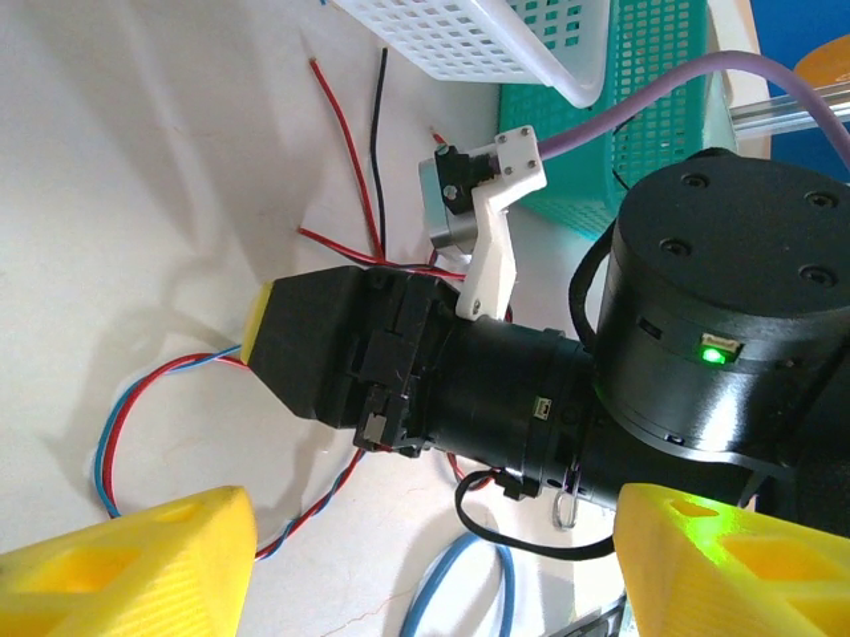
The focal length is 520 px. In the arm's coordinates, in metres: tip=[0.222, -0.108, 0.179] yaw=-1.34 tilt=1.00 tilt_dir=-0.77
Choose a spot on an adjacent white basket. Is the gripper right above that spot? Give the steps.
Adjacent white basket: pixel (485, 40)
Spot straight below the gripper: (86, 420)
Gap right in the image ~ 0.137 m
Gap up in the image ~ 0.173 m
Image right, in the arm's axes = (cos(yaw), sin(yaw)) = (cos(-1.34), sin(-1.34)) = (0.229, -0.973)
Image up, in the arm's axes = (-sin(yaw), cos(yaw)) = (0.973, 0.229)
Move = gap right * image right + gap up * image up = 0.137 * (0.229, -0.973) + 0.173 * (0.973, 0.229) = (0.200, -0.094) m
Goal = tip + move = (0.222, -0.108) + (0.200, -0.094) = (0.422, -0.202) m
Length of the move = sqrt(0.200**2 + (-0.094)**2) = 0.221 m
Lined up (within 0.02 m)? 0.221 >= 0.02, so no
